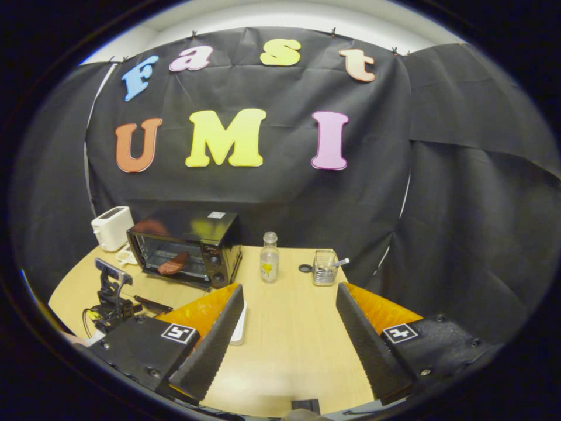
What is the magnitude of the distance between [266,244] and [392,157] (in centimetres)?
75.2

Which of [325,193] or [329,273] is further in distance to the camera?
[325,193]

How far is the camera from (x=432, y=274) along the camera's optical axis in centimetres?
56.3

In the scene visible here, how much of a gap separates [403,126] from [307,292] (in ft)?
3.185

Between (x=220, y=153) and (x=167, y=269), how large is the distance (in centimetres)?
57.5

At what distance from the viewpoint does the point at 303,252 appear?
74.9cm

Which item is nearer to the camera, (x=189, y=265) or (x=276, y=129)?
(x=189, y=265)

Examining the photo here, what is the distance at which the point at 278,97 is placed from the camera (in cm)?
69.2

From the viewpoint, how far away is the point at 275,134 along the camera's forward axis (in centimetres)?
74.8

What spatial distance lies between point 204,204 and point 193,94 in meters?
0.626

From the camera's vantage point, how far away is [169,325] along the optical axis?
0.208 ft

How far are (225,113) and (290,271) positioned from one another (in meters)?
0.790

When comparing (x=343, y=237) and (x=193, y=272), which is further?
(x=343, y=237)

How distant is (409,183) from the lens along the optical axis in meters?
0.780

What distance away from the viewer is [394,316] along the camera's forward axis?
0.077m

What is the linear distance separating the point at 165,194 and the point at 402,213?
120.6cm

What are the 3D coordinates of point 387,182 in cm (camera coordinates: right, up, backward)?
(52.3, 15.8, -80.1)

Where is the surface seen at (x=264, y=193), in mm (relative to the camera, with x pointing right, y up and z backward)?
(-70, 86, -815)

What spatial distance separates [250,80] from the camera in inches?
25.83

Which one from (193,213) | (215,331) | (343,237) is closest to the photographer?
(215,331)

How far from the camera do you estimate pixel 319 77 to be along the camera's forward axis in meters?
0.651

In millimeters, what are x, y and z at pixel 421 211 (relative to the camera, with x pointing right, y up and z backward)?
(658, -2, -699)

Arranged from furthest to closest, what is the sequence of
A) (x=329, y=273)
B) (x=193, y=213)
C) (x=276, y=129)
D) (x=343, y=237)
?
(x=343, y=237) > (x=276, y=129) > (x=193, y=213) > (x=329, y=273)
